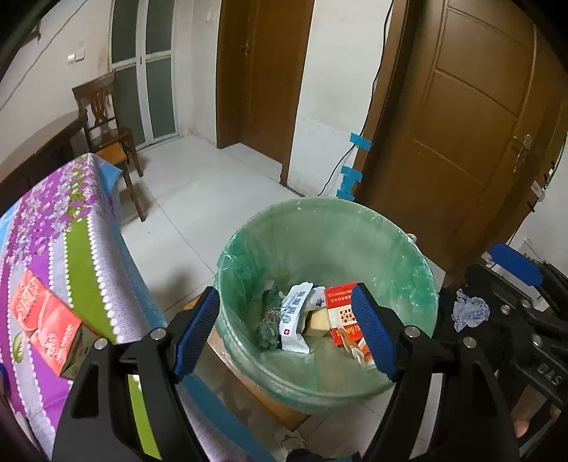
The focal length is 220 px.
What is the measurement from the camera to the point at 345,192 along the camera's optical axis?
1.184m

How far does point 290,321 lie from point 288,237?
0.369 ft

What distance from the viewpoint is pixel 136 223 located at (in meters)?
1.123

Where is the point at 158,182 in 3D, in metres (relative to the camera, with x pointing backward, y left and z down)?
(-1.429, 0.978, -0.409)

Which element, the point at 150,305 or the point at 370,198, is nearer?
the point at 150,305

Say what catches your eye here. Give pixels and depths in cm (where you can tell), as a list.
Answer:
- black cable (369, 106)
- tiled floor (212, 185): 145.5 cm

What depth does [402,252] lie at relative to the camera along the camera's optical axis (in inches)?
10.43

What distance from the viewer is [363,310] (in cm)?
9.6

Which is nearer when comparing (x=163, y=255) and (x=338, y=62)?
(x=338, y=62)

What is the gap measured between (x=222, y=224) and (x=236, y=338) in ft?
3.655

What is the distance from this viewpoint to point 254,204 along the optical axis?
1363mm

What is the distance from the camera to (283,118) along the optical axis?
146.6 cm

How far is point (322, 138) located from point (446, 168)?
0.713 m

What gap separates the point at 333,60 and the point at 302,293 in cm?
109.4

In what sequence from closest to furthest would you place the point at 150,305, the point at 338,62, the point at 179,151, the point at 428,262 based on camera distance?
1. the point at 150,305
2. the point at 338,62
3. the point at 428,262
4. the point at 179,151

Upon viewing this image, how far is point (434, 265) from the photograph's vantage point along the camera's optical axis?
1.176 meters

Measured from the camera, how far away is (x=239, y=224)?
1.228 m

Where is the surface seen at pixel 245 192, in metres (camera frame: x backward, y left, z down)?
(-1.433, 0.269, -0.287)
